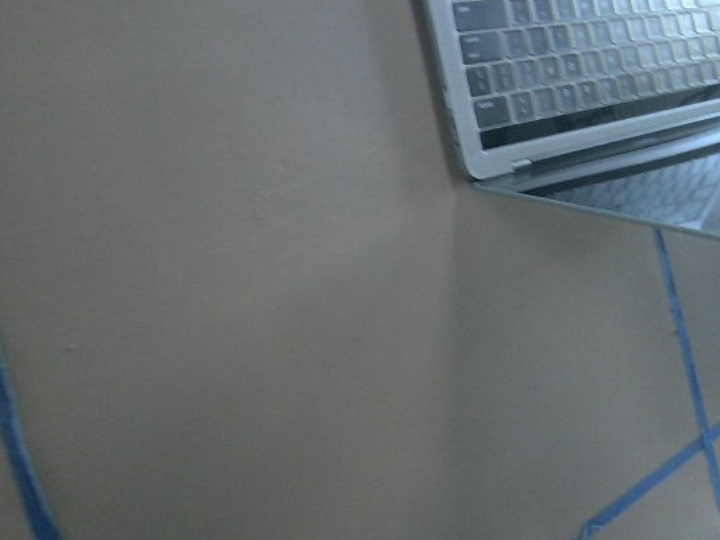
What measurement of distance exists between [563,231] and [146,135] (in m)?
0.258

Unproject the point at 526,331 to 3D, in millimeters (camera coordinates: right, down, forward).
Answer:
(99, 37, 380)

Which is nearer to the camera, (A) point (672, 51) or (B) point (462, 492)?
(B) point (462, 492)

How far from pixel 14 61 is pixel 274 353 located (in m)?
0.169

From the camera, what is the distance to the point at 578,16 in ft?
1.327

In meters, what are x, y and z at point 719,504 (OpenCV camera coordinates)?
(0.256, 0.168, 0.462)

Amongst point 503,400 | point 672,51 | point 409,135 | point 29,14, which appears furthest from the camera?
point 672,51

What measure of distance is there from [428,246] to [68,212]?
18.4cm

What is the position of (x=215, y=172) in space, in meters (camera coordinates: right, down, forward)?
(-0.067, -0.046, 0.290)

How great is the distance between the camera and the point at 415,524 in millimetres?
334

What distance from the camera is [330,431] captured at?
312 mm

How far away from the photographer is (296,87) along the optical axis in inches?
12.30

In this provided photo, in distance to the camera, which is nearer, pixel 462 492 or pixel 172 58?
pixel 172 58

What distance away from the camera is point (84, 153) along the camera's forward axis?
0.261 m

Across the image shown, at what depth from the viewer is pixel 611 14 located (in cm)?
42.1

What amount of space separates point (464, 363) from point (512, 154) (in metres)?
0.125

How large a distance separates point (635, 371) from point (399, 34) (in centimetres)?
26.7

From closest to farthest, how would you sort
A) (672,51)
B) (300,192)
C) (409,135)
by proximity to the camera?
(300,192) → (409,135) → (672,51)

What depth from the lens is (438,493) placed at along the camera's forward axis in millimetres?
342

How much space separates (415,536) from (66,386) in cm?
19.3

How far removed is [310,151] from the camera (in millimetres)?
314

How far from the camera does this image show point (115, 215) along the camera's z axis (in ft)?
0.874

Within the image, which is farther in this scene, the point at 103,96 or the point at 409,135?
the point at 409,135
